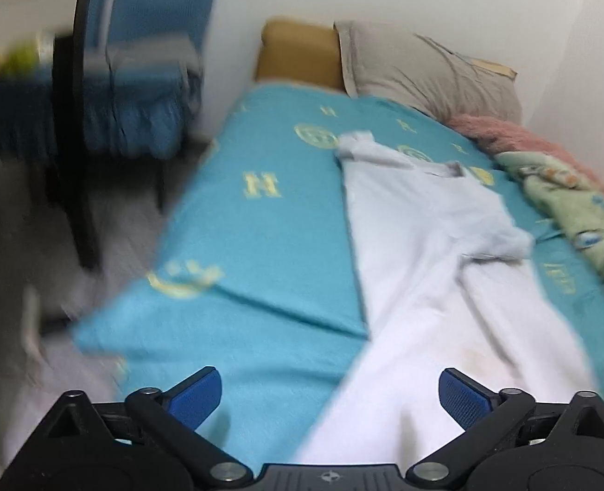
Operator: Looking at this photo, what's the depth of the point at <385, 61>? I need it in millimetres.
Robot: 875 millimetres
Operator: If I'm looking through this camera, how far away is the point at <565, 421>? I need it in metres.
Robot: 0.06 metres
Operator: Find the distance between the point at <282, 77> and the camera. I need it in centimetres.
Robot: 96 centimetres
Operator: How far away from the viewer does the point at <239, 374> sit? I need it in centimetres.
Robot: 22 centimetres
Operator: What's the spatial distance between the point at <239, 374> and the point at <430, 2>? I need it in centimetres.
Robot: 126 centimetres
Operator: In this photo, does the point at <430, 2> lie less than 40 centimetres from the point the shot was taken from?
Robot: no
